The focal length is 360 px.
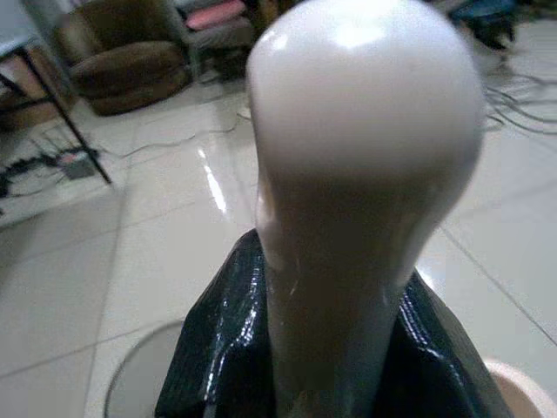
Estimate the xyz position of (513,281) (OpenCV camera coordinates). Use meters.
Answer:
(0.560, 0.173, 0.857)

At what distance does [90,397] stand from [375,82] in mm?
1061

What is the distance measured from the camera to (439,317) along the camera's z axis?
0.201ft

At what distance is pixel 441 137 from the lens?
4.9cm

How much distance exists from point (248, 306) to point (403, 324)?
0.026 m

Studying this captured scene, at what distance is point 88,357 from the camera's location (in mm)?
943

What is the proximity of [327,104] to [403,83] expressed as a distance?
0.035ft

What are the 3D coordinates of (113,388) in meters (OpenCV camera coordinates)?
(-0.289, 0.307, 0.609)

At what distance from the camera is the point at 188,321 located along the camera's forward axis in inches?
2.53

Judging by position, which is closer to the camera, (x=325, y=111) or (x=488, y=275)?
(x=325, y=111)

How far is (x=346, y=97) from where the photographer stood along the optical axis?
0.046 metres

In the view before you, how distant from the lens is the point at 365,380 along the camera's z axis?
2.28 inches

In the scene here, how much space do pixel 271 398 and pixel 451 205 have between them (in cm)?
4.4

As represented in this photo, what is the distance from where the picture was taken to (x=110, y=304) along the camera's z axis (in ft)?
3.477

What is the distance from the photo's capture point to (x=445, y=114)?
49mm

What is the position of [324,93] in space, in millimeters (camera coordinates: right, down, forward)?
(6, -15, 47)

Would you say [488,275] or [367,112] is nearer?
[367,112]

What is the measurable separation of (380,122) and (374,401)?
0.048 meters

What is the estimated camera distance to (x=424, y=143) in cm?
4.9
